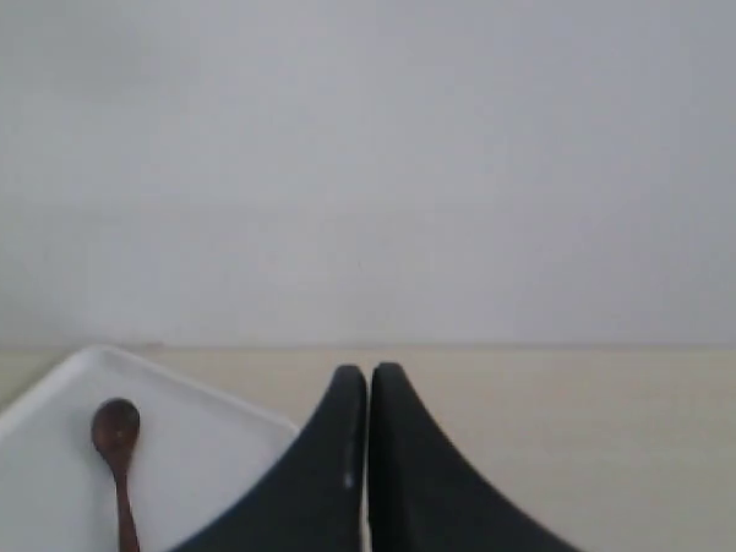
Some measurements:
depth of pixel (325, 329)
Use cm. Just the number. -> 60.8
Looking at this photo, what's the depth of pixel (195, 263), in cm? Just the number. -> 55.9
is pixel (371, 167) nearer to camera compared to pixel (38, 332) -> yes
